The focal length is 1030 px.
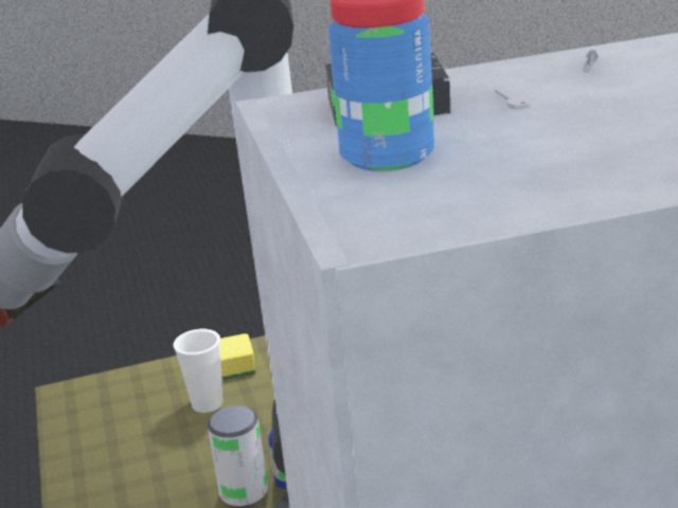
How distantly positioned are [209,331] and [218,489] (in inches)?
10.64

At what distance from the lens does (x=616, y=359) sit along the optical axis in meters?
0.658

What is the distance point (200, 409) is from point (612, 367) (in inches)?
39.25

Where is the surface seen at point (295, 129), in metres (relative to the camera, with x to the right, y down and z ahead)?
(-0.034, -0.095, 0.790)

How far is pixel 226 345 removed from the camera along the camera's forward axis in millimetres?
1658

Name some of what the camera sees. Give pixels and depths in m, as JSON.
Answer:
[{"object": "cup", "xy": [201, 368], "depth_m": 1.523}, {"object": "jar", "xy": [381, 83], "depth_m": 0.668}, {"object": "can", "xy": [237, 455], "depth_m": 1.327}]

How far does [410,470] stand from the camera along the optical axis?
656 mm

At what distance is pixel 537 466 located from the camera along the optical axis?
2.234 feet

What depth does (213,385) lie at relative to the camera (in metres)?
1.548

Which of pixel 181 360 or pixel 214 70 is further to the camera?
pixel 181 360

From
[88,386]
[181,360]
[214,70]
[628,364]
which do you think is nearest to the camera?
[628,364]

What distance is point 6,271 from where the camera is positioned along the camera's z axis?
100.4 cm

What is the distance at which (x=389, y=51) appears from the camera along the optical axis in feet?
2.160

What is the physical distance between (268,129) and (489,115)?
0.556ft

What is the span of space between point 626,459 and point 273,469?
2.505ft

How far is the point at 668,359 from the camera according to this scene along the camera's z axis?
0.668 meters

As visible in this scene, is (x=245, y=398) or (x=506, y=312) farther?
(x=245, y=398)

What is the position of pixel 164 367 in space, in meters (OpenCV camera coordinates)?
(-0.286, 0.187, 1.689)
